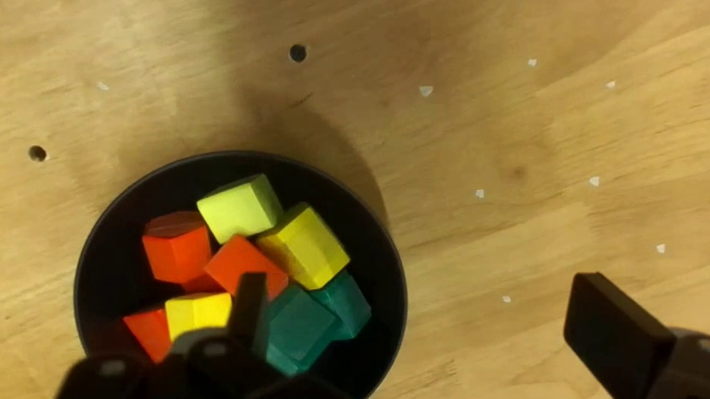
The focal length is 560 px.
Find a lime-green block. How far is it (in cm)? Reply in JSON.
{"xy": [241, 210], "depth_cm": 29.5}
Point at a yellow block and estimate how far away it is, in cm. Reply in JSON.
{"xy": [299, 244], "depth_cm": 29.8}
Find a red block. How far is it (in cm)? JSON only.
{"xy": [238, 259], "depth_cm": 29.6}
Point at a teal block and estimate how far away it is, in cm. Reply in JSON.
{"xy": [339, 295], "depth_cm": 31.5}
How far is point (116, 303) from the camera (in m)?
0.31
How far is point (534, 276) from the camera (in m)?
0.37
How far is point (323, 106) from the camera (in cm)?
32.0
